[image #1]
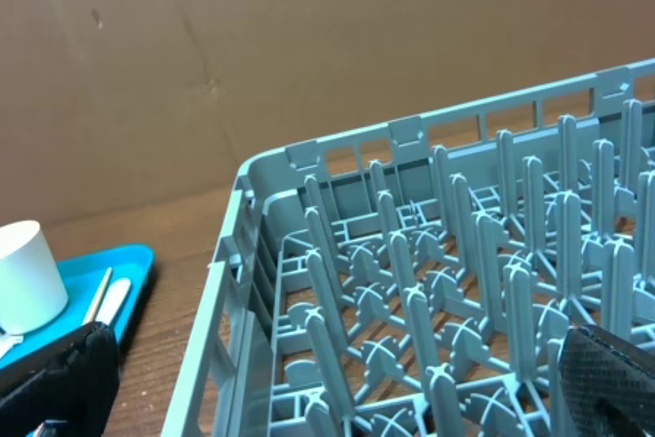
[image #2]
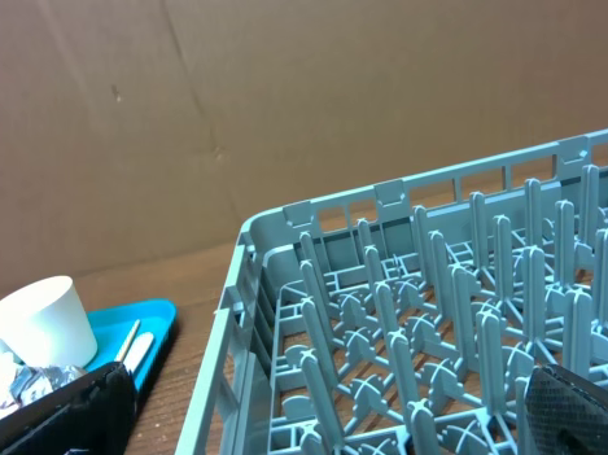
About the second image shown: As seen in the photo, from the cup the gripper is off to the right.
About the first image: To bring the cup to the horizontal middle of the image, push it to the right.
